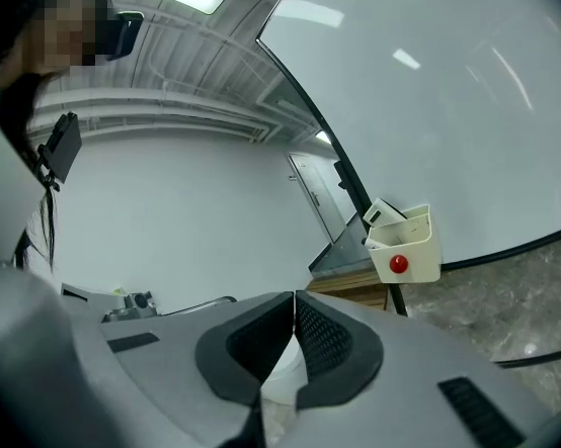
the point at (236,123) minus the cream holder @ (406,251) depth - 175 cm
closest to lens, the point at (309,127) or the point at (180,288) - the point at (180,288)
